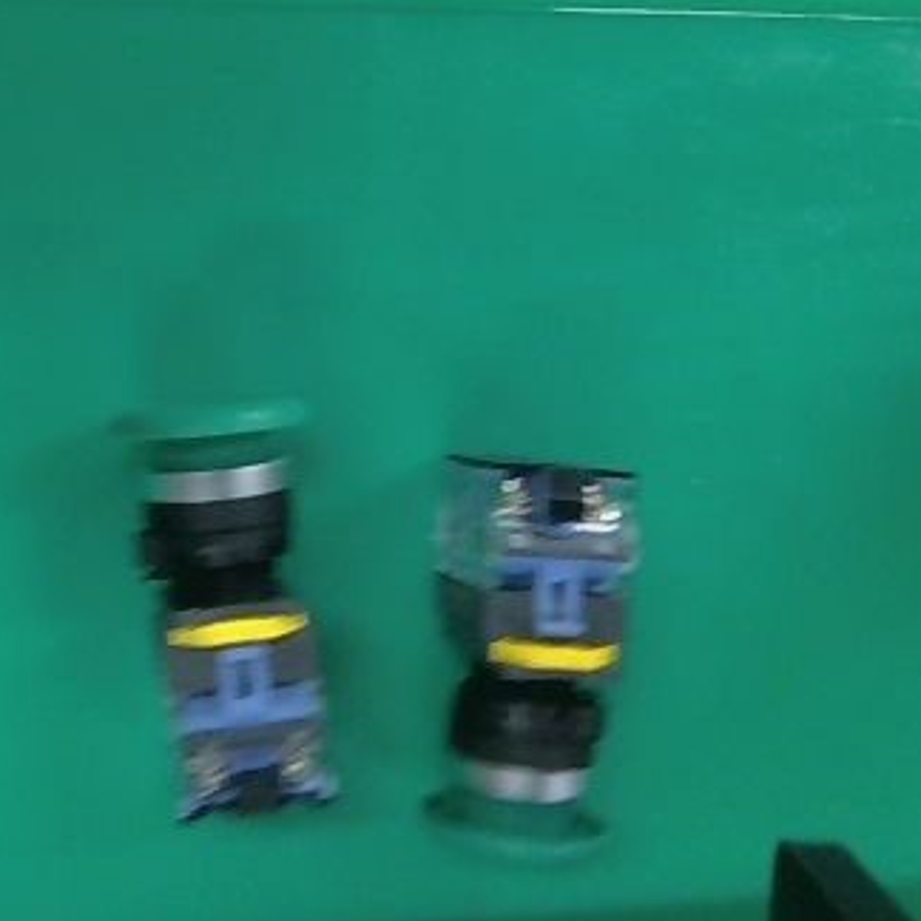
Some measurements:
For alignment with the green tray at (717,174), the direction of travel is right.
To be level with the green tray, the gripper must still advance 14.1 centimetres.
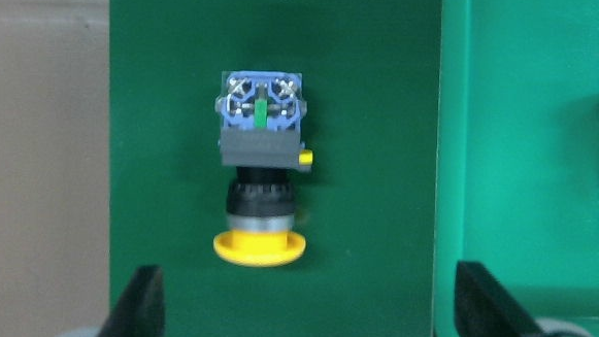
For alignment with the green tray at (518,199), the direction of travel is right.
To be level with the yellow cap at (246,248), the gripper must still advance 3.1 centimetres.
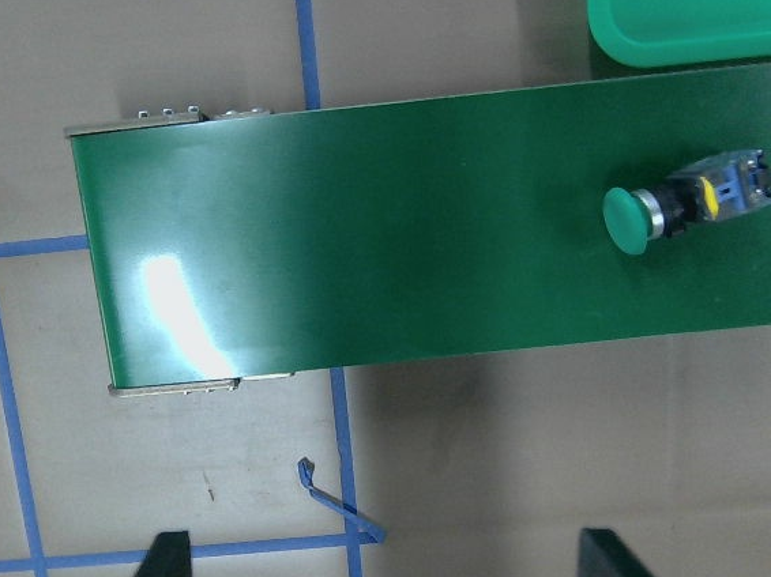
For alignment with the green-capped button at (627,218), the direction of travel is right.
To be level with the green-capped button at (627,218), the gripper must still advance 18.9 centimetres.
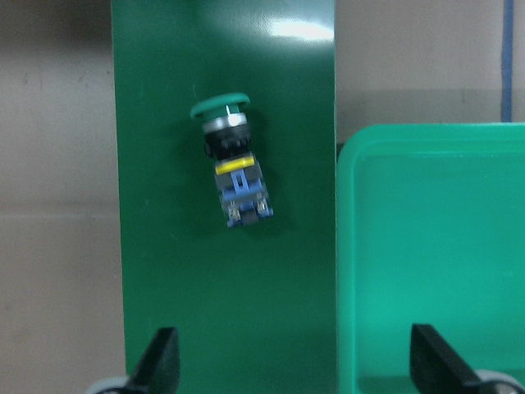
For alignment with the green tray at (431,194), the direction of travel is right.
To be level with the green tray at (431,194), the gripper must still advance 18.5 centimetres.
